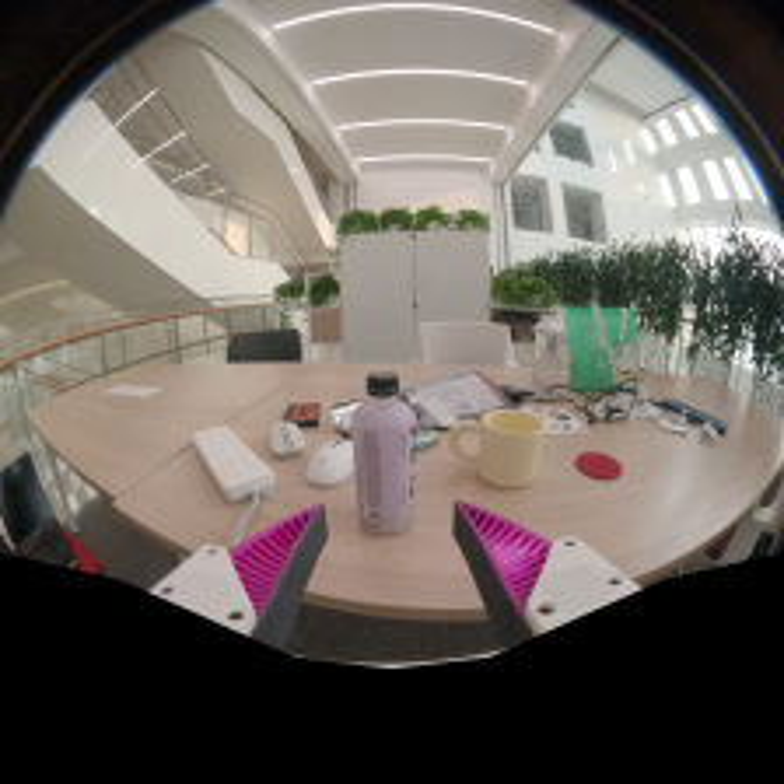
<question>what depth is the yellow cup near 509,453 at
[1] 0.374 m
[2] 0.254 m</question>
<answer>1</answer>
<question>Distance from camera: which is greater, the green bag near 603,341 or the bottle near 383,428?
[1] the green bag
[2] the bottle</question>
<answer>1</answer>
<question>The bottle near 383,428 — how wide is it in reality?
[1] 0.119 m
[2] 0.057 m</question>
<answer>2</answer>
